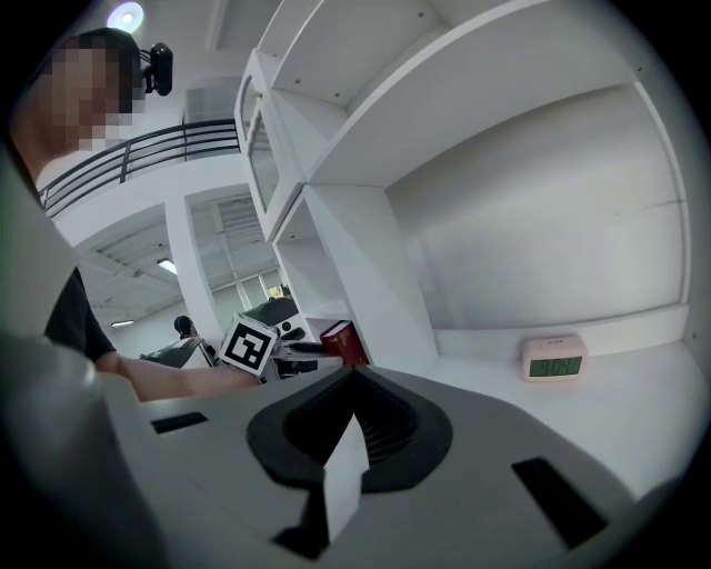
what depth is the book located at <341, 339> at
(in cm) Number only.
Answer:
29.1
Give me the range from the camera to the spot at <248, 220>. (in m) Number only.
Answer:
2.450
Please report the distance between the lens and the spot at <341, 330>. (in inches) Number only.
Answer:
11.7
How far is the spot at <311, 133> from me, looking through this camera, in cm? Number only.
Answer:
28.9
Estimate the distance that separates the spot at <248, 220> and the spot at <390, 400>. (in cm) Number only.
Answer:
319.3
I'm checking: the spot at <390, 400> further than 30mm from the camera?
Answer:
yes
